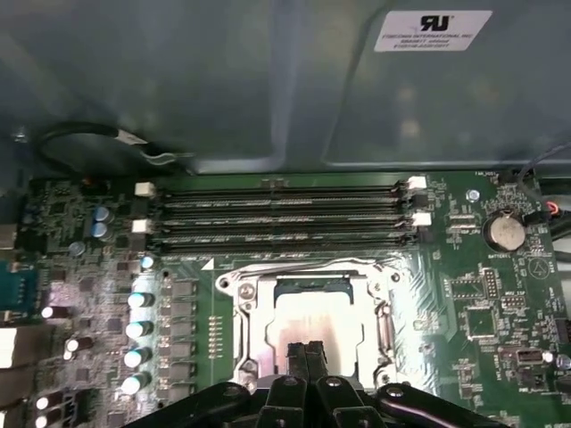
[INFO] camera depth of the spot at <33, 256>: 8 in.
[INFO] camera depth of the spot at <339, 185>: 8 in.
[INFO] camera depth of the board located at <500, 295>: 8 in.
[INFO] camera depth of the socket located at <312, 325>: 7 in.
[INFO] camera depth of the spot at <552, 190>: 9 in.
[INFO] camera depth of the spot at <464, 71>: 5 in.
